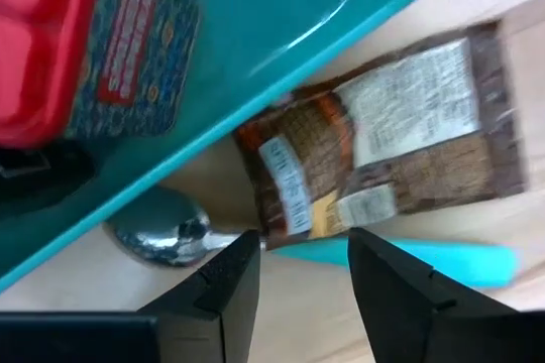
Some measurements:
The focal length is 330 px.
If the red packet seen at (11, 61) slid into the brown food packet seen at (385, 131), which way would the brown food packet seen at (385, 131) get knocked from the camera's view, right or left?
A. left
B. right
B.
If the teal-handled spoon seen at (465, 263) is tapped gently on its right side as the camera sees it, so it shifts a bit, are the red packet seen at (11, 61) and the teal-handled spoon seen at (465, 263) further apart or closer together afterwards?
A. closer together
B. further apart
A.
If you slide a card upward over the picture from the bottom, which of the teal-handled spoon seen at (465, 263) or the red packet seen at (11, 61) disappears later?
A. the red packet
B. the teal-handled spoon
A.
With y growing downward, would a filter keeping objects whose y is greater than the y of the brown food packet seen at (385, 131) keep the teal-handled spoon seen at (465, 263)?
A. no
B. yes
B.
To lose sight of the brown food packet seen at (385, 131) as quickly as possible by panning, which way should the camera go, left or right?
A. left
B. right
A.
